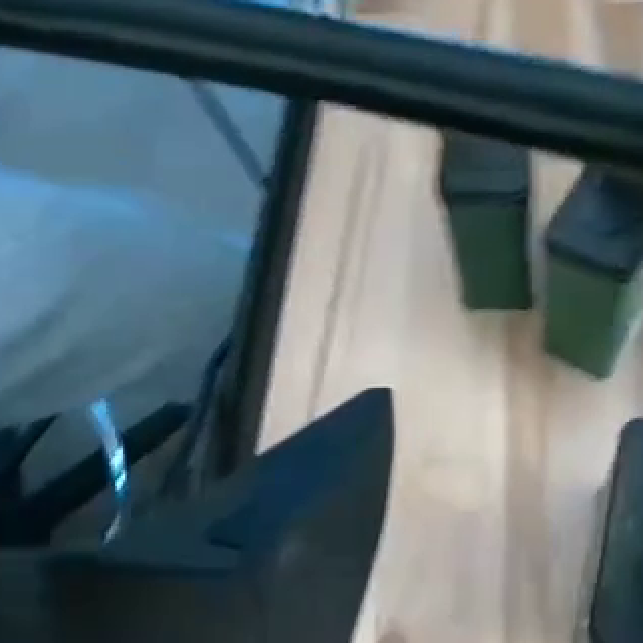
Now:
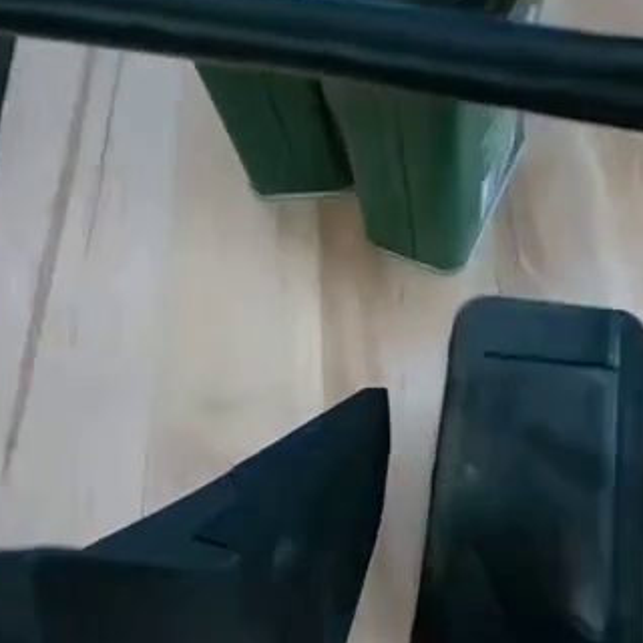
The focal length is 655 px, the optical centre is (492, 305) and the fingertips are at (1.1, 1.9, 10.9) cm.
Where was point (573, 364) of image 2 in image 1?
out of view
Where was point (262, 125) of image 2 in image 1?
[475, 255]
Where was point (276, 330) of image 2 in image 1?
[473, 413]
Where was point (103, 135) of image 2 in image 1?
[361, 262]
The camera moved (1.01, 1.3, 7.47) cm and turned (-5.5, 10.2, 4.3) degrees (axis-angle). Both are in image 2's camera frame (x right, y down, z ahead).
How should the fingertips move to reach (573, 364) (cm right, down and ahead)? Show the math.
Same point in image 1: out of view, so can't triangulate
Estimated depth ≈ 9.6 cm
Right of the camera = (x − centre x) × depth ÷ focal length = (573 − 492) × 9.6 ÷ 655 = 1.2 cm
Down from the camera = (y − centre y) × depth ÷ focal length = (364 − 305) × 9.6 ÷ 655 = 0.9 cm
From the fingertips = (right, down, depth) − fingertips = (1.2, 0.9, 9.6) − (1.1, 1.9, 10.9) = (0.1, -1.0, -1.3) cm
Is that point where the fingertips would close? maybe
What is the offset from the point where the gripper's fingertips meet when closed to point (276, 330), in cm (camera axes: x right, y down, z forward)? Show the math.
Same point in image 1: (473, 413)
Lens distortion: small
With the camera's turn undone = (473, 413) rotated by (5.5, -10.2, -4.3) degrees = (361, 356)
Disparity in x = 361 − 276 = 85 px
Pixels from centre = 361 − 492 = -131 px
Depth = (focal length × move right − pixels from centre × move ahead) ÷ disparity = (655 × 1.01 − (-131) × 7.47) ÷ 85 = (661.55 − (-978.57)) ÷ 85 = 1640.12 ÷ 85 = 19.3 cm
Right of the camera = (x − centre x) × depth ÷ focal length = (276 − 492) × 19.3 ÷ 655 = -6.4 cm
Down from the camera = (y − centre y) × depth ÷ focal length = (330 − 305) × 19.3 ÷ 655 = 0.7 cm
From the fingertips = (right, down, depth) − fingertips = (-6.4, 0.7, 19.3) − (1.1, 1.9, 10.9) = (-7.5, -1.2, 8.4) cm
Is that point where the fingertips would close? no
